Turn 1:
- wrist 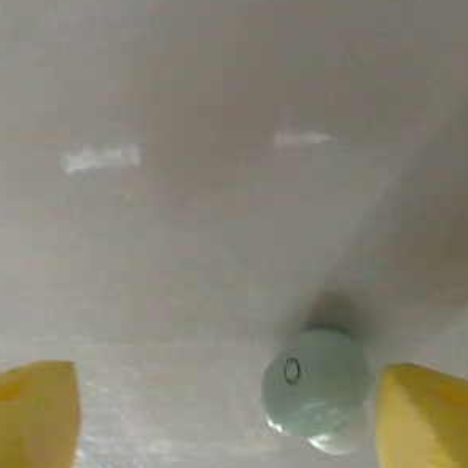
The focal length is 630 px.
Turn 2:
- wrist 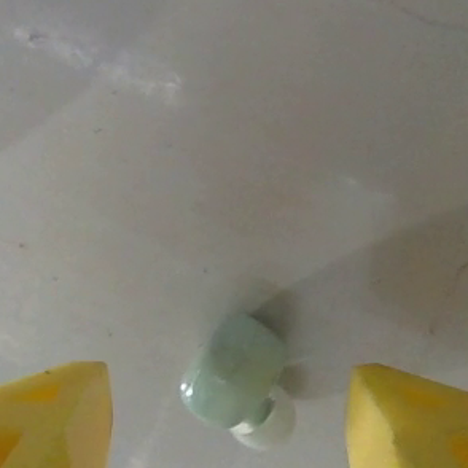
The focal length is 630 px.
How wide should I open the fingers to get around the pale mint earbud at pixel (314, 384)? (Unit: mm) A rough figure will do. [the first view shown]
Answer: roughly 17 mm
